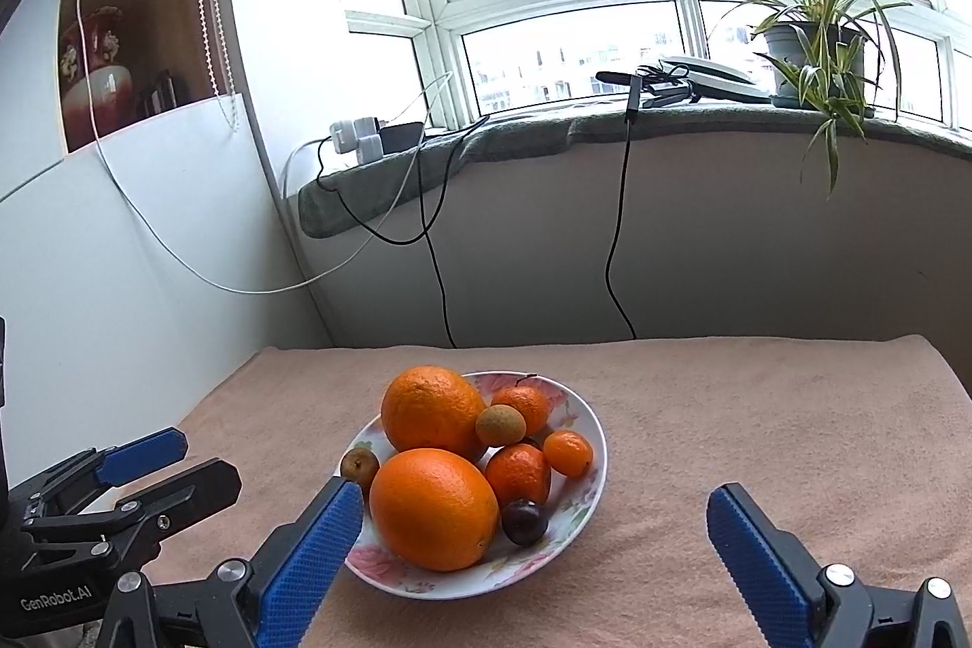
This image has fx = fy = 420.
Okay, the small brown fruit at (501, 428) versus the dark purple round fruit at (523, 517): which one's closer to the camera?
the dark purple round fruit
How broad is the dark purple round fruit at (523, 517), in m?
0.023m
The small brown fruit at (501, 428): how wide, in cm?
2.8cm
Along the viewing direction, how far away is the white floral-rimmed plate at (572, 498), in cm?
21.9cm
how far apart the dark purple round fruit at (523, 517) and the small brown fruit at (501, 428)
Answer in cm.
5.4cm
